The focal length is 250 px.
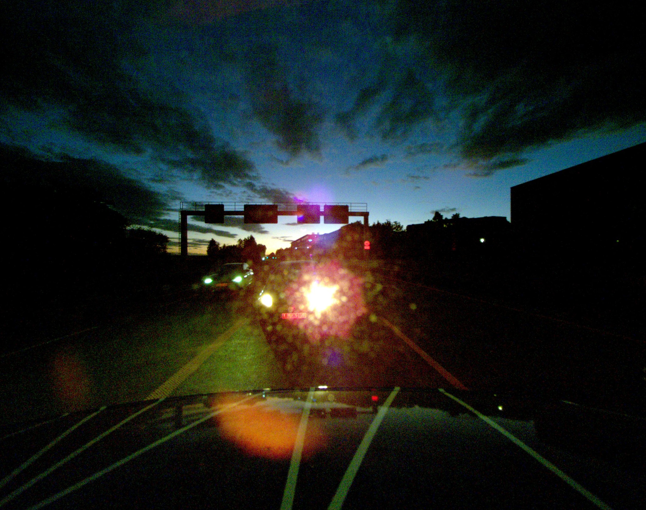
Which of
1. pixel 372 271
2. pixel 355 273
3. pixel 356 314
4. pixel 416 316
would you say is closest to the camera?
pixel 416 316

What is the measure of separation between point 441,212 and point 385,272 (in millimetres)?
50258

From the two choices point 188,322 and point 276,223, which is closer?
point 188,322

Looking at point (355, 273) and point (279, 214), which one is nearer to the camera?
point (355, 273)

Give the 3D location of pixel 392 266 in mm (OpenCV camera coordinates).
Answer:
(5004, 839, 18208)

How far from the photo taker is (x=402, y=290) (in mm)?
11559

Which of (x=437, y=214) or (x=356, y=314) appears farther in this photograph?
(x=437, y=214)

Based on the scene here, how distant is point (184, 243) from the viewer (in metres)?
28.2

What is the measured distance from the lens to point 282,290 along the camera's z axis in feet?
19.1

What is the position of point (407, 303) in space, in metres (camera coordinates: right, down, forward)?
(2.91, 1.67, 8.71)

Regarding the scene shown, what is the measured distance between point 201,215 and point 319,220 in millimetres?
13907

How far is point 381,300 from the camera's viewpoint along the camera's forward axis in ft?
30.7

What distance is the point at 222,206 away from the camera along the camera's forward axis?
28691 mm

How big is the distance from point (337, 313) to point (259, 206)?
24.2m

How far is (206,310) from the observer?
27.7 ft

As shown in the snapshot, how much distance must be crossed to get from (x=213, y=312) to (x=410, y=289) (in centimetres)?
863

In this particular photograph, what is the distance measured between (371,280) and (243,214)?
1871 cm

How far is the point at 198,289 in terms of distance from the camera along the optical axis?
15367 millimetres

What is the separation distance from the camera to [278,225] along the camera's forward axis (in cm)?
3029

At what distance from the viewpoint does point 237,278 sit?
11931 mm

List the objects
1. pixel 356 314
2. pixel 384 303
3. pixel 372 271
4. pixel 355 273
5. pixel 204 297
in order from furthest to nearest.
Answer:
pixel 372 271 → pixel 355 273 → pixel 204 297 → pixel 384 303 → pixel 356 314

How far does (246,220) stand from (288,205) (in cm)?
537

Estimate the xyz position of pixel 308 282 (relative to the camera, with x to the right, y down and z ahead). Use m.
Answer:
(-0.39, 0.75, 6.83)
